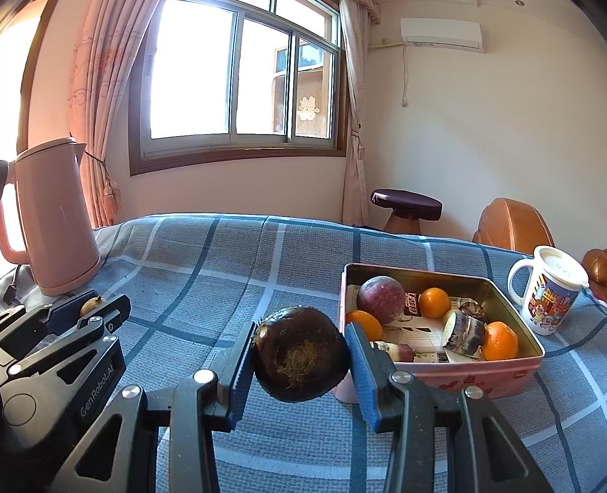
| nearest pick (the point at (297, 243), the point at (113, 219)) | the point at (297, 243) |
| 3D dist the point at (113, 219) to the point at (272, 117) | 125.0 centimetres |
| how much farther the point at (118, 127) is than the point at (130, 254) | 42.6 centimetres |
| the point at (400, 256) distance to camera | 32.3 centimetres |
| depth of the point at (363, 472) | 10.9 centimetres |
| real distance the point at (297, 243) to the point at (400, 256) | 14.1 centimetres |
| the point at (272, 117) z distance from camera | 159.8 centimetres |
